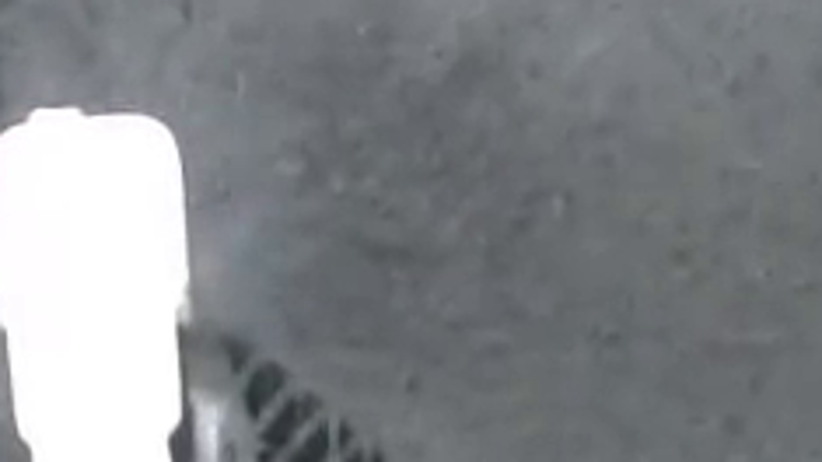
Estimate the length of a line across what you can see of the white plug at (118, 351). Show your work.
Physical size ~ 1.3 cm
Endpoints: (10, 358), (177, 348)
Size in pixels = sqrt((177 - 10)**2 + (358 - 348)**2) = 167 px
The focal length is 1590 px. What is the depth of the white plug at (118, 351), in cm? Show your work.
Depth = focal length * physical size / size in pixels = 1590 * 1.3 / 167 = 12.4 cm
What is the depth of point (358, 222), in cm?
15.5
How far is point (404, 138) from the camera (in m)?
0.15
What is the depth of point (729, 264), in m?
0.16
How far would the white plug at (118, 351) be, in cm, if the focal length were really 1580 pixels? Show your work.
Depth = focal length * physical size / size in pixels = 1580 * 1.3 / 167 = 12.3 cm
